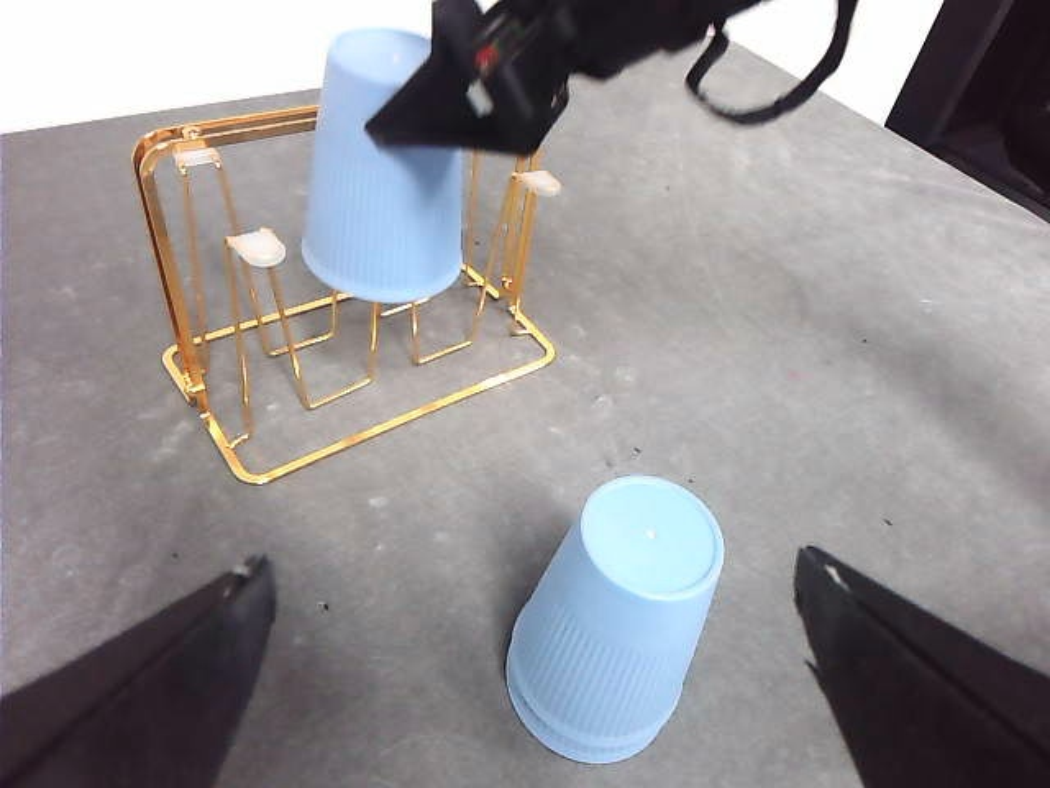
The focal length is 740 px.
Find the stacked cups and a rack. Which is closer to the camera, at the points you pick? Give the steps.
Stacked cups: pixel (620, 616), depth ≈ 27.9 cm
Rack: pixel (312, 352), depth ≈ 50.0 cm
Depths: 27.9 < 50.0
Closer to the camera: stacked cups
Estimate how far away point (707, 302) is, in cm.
61.0
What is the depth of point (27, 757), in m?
0.071
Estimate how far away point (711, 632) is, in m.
0.403
